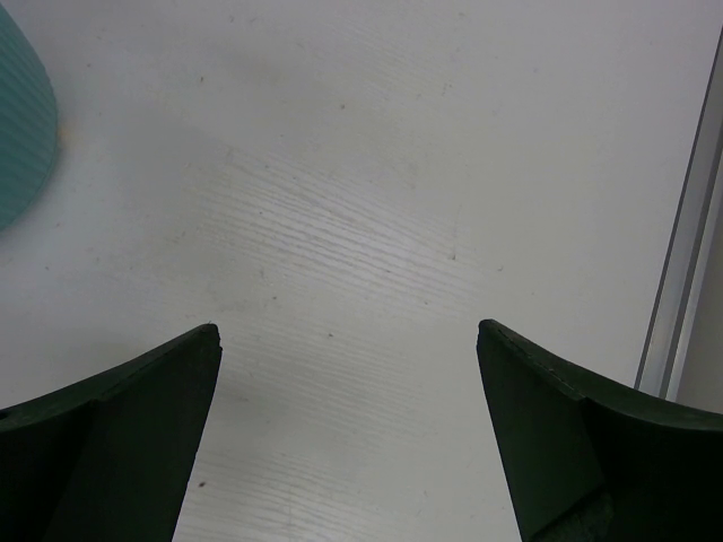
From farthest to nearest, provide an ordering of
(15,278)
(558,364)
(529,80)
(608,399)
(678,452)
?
(529,80)
(15,278)
(558,364)
(608,399)
(678,452)

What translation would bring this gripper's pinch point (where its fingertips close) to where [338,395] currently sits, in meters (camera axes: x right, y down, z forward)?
(-0.011, 0.057, 0.129)

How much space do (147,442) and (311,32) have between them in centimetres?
27.0

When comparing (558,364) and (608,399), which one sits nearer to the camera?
(608,399)

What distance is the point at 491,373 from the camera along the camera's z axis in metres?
0.132

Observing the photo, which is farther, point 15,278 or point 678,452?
point 15,278

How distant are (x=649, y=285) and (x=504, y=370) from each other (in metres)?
0.299

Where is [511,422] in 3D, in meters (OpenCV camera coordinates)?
(0.038, 0.039, 0.115)

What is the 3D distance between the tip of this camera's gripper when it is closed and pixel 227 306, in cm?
13.7

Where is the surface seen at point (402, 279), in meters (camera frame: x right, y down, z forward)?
(0.026, 0.003, 0.294)

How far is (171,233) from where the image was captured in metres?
0.257

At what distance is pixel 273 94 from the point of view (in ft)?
0.910

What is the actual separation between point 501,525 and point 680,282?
25.0 cm

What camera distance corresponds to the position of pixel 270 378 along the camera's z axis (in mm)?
268

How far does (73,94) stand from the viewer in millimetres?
247

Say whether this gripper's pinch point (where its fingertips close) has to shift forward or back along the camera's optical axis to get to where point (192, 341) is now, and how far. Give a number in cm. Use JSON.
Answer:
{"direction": "back", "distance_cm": 2.4}

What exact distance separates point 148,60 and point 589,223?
320 millimetres

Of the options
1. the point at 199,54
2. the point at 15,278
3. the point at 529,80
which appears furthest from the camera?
the point at 529,80

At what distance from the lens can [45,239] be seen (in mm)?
239

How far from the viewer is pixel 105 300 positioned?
24.6cm

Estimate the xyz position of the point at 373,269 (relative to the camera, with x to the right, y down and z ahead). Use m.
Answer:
(0.006, -0.003, 0.289)

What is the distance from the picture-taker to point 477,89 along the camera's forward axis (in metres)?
0.317

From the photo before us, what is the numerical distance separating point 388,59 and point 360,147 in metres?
0.066

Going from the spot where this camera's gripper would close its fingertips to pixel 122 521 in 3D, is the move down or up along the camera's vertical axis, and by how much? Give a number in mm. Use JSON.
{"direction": "down", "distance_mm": 30}

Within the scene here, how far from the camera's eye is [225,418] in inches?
10.23

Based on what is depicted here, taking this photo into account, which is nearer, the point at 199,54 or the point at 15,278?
the point at 15,278

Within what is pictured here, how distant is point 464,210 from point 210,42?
0.636 ft
